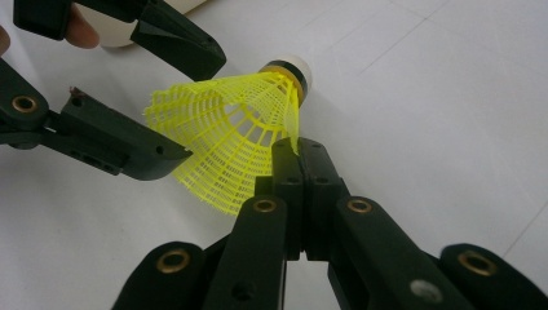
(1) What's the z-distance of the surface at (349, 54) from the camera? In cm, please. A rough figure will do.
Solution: 19 centimeters
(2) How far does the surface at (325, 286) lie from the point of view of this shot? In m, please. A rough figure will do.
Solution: 0.13 meters
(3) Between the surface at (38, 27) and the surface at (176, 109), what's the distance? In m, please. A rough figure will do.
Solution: 0.07 meters
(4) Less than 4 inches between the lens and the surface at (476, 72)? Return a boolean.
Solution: false
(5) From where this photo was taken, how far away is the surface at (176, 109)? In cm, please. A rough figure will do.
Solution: 11 centimeters
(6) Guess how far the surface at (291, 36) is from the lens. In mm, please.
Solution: 210 millimeters
